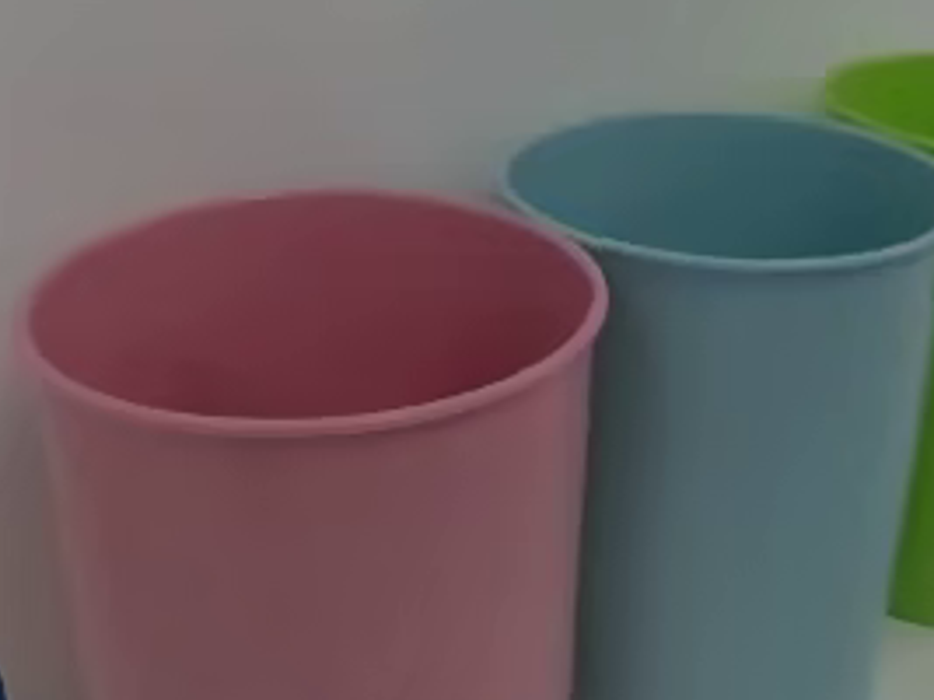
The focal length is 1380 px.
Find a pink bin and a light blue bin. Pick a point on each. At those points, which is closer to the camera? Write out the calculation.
Pink bin: pixel (320, 614), depth ≈ 34.8 cm
Light blue bin: pixel (736, 460), depth ≈ 44.7 cm
Compare the depths: 34.8 < 44.7
Answer: pink bin
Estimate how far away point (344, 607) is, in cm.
34.9
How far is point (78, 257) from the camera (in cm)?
41.1
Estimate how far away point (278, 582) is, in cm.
34.2
